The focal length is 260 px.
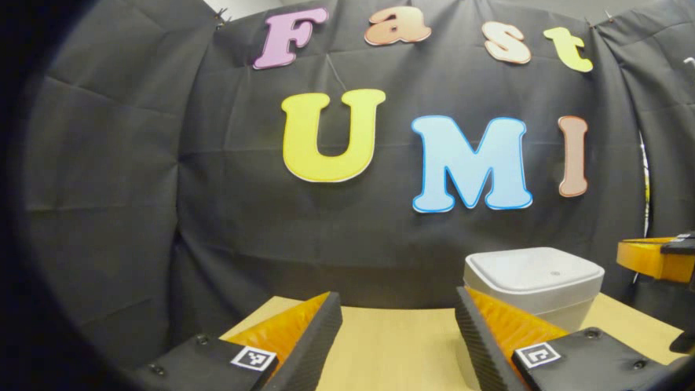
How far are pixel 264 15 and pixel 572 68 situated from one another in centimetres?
111.1

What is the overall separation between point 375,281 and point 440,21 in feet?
2.951

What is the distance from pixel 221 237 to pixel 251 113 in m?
0.446

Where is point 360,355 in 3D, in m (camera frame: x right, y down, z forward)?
(0.007, 0.392, 0.442)

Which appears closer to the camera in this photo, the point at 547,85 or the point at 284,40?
the point at 547,85

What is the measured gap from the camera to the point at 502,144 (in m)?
0.539

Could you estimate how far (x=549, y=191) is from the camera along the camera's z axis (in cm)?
52.2

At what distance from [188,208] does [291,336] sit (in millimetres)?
856

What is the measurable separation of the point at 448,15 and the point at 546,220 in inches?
30.85

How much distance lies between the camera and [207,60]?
72.9cm

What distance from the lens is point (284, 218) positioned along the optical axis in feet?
2.249

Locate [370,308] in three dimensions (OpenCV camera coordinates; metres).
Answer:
(0.052, 0.370, 0.657)

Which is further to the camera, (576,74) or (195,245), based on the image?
(195,245)

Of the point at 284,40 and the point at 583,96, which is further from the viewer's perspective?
the point at 284,40

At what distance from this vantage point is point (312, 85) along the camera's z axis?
0.655 m

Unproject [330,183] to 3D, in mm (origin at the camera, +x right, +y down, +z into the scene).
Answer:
(-46, -36, 654)

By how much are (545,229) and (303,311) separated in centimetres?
70.4

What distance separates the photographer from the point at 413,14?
0.579m

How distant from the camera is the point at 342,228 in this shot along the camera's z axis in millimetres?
653

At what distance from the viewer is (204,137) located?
732mm

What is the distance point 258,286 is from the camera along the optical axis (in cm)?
72.2
